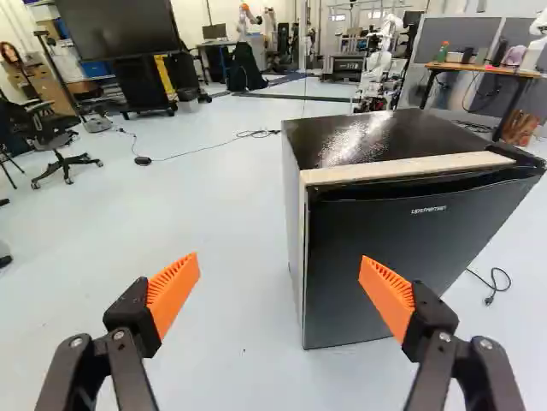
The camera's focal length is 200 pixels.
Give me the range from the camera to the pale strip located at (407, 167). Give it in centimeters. approximately 39.3 cm
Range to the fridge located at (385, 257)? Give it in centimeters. approximately 48.0 cm
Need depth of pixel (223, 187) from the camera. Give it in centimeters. approximately 183.1 cm
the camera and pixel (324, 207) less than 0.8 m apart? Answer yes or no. yes
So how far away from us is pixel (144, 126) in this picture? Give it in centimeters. approximately 344.6 cm
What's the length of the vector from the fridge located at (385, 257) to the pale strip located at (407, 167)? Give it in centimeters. approximately 21.1 cm
